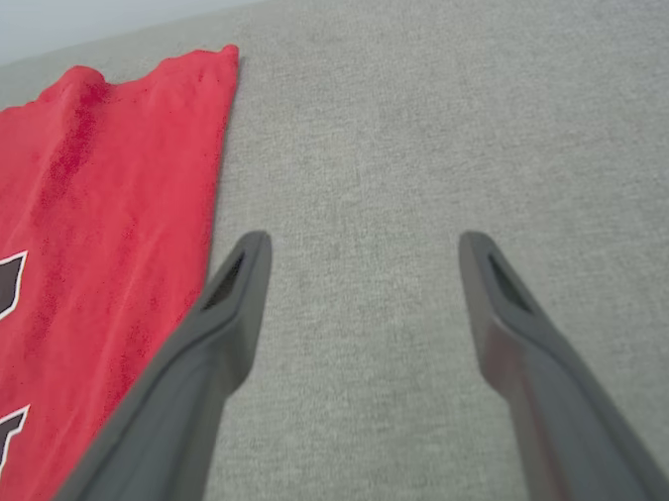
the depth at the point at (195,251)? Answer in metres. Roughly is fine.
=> 0.24 metres
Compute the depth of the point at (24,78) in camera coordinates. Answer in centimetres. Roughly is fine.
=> 40 centimetres
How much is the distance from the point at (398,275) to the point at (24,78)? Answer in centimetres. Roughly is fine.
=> 38 centimetres
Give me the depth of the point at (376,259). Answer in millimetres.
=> 221 millimetres
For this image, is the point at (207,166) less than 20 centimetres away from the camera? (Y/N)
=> N
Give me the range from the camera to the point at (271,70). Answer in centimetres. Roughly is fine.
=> 32 centimetres
